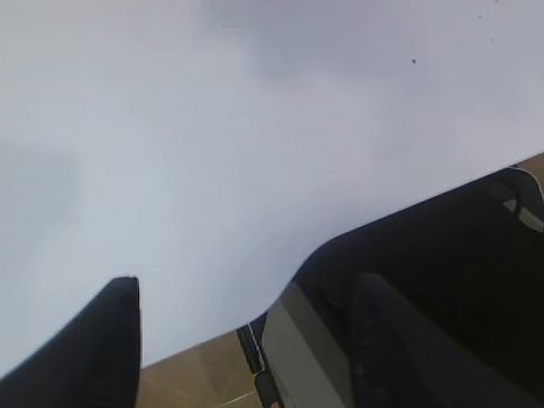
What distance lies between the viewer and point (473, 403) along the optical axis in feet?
0.253

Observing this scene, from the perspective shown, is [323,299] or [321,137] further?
[323,299]

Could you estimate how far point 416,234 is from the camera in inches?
27.36

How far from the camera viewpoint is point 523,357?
0.535 m

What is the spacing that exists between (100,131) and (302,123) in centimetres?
10.2

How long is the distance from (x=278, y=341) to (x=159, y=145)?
62.4 cm

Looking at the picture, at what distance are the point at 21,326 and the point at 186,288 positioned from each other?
3.31 inches

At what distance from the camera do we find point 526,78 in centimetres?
30.3

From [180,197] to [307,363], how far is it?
0.543 metres

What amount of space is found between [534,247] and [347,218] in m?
0.442

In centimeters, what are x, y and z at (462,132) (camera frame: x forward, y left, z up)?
(30.3, -9.8, 3.7)

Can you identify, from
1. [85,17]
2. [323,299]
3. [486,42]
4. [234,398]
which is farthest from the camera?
[234,398]

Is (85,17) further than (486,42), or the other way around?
(486,42)

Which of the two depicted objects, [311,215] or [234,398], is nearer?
[311,215]

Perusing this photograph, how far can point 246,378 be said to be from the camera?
1094mm

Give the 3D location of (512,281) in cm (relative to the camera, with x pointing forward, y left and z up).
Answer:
(61.7, -24.6, -7.8)

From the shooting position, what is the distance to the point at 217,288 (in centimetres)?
29.6

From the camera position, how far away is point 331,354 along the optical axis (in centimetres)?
73.7

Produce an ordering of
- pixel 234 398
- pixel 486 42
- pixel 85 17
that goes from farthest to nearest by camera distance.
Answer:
pixel 234 398 > pixel 486 42 > pixel 85 17

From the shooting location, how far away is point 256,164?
0.954 ft

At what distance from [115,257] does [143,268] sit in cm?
1.5

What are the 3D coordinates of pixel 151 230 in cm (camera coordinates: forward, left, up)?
(28.8, 6.1, -1.3)

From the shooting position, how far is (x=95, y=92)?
0.276 m
